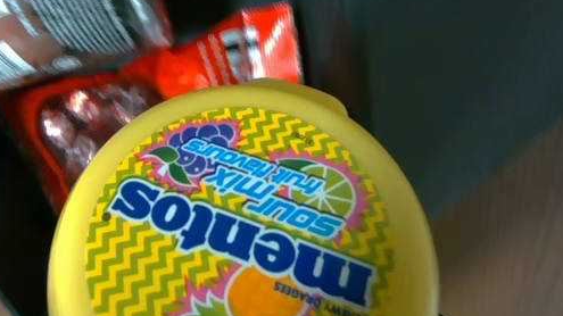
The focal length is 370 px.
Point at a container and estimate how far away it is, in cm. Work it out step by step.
Pixel: (243, 248)
Edge pixels: (61, 217), (425, 218)
Span in the image = √((425 − 61)² + (218 − 217)²) = 364 px
Physical span ≈ 6.5 cm
Depth = focal length × physical span / span in the image = 370 × 6.5 / 364 = 6.6 cm
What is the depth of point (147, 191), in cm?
6.8
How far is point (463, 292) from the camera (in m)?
0.324
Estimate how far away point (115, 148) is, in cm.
7.3
